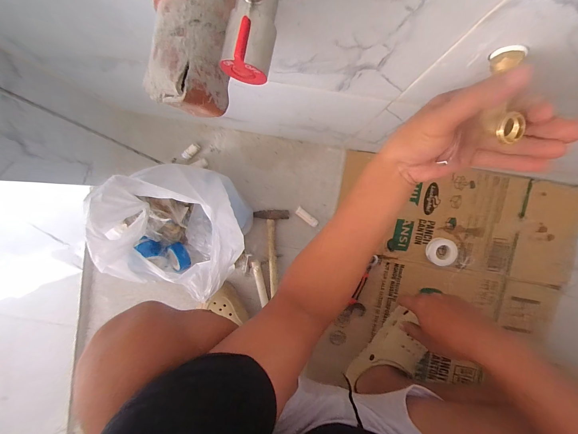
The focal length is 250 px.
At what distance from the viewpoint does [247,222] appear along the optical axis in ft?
1.959

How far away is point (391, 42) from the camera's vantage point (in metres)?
0.219

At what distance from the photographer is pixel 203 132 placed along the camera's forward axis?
618 millimetres

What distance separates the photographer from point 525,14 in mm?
168

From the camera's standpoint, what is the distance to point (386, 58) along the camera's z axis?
0.793 feet

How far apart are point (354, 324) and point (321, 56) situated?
61.2cm

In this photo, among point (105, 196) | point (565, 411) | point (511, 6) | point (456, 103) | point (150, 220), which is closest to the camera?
point (511, 6)

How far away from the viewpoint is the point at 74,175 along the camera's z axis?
1.634ft

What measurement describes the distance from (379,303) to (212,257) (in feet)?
1.528

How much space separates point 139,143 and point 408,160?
0.541m

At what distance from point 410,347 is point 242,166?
1.935ft

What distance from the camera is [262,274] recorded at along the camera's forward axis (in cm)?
62.6

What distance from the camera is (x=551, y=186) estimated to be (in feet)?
2.013

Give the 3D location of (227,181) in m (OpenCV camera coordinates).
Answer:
(-0.131, -0.075, 0.527)

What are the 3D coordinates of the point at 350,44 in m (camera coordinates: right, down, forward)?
(0.057, -0.159, 0.229)

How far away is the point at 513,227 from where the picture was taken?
0.624 m

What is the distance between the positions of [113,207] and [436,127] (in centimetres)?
43.9

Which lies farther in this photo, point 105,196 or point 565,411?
point 105,196

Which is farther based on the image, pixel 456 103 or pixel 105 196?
pixel 105 196

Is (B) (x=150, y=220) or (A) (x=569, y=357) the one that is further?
(A) (x=569, y=357)

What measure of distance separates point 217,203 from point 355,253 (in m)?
0.258

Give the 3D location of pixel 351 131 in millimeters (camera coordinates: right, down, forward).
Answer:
(121, -166, 483)

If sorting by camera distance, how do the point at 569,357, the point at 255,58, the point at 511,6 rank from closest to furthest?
the point at 255,58 < the point at 511,6 < the point at 569,357
